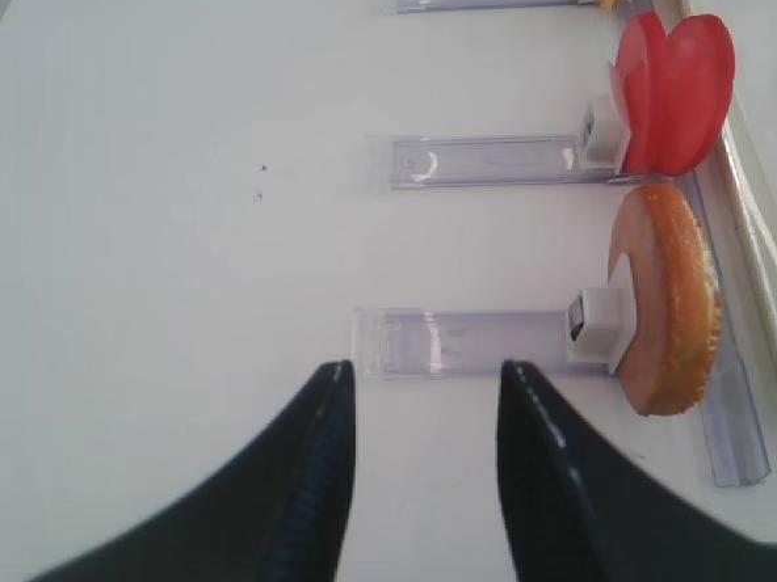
With respect to the gripper, is the red tomato slice at (x=643, y=51) located on the left or on the right? -> From what I can see, right.
Forward distance along the gripper's axis, fingertips to the red tomato slice at (x=643, y=51)? -> The red tomato slice at (x=643, y=51): 21.7 centimeters.
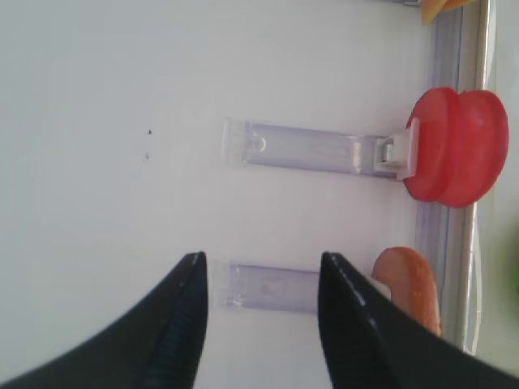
With respect to the gripper, is the red tomato slice at (x=436, y=111) located on the left or on the right? -> From what I can see, right.
Forward distance along the gripper's axis, fingertips to the red tomato slice at (x=436, y=111)? -> The red tomato slice at (x=436, y=111): 16.2 centimeters.
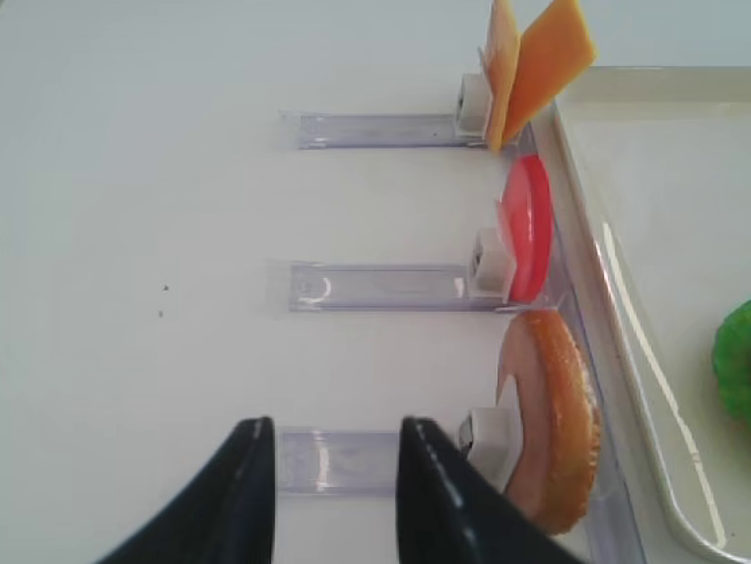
With respect to the gripper, is the tomato slice at (x=526, y=200) located on the left or on the right? -> From what I can see, right.
Forward distance along the gripper's axis, fingertips to the tomato slice at (x=526, y=200)? -> The tomato slice at (x=526, y=200): 23.4 centimeters.
